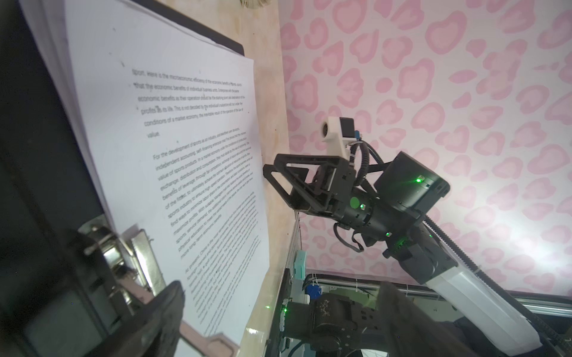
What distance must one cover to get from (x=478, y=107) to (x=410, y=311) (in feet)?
2.05

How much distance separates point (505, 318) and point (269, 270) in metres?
0.35

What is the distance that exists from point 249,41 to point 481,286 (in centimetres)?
45.7

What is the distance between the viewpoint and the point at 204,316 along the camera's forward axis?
182 millimetres

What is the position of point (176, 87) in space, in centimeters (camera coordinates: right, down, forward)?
(-7.4, -6.1, 14.4)

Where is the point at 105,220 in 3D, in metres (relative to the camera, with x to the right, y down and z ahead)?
(-0.087, 0.020, 0.100)

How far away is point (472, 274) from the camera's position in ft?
0.93

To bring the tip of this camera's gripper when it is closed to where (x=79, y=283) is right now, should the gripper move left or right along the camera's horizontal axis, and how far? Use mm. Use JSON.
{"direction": "left", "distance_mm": 89}

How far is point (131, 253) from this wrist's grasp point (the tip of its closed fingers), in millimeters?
84

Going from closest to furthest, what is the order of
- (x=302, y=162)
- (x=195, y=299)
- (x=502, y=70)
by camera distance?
1. (x=195, y=299)
2. (x=302, y=162)
3. (x=502, y=70)

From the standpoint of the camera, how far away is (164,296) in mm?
81

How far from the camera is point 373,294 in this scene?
0.72 m

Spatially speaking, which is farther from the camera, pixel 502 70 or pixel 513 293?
pixel 513 293

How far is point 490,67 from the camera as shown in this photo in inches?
17.44

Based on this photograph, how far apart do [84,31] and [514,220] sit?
91.8 cm

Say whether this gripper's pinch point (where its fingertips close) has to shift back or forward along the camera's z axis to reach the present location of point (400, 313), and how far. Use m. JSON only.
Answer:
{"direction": "back", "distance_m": 0.018}

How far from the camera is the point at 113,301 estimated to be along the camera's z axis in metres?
0.10

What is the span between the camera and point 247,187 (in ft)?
0.88

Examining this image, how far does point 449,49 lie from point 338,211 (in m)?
0.48

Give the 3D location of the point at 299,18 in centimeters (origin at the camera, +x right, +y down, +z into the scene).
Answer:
(4.8, -35.8, 47.6)

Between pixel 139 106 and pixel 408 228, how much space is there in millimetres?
324

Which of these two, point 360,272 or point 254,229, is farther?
point 360,272

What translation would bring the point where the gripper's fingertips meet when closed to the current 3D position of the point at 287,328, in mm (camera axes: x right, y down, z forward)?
(18, 234, 313)

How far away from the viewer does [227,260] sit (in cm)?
22.0

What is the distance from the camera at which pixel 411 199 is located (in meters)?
0.27

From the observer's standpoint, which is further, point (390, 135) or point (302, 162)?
point (390, 135)

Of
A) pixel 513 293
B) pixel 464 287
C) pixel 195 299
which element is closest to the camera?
pixel 195 299
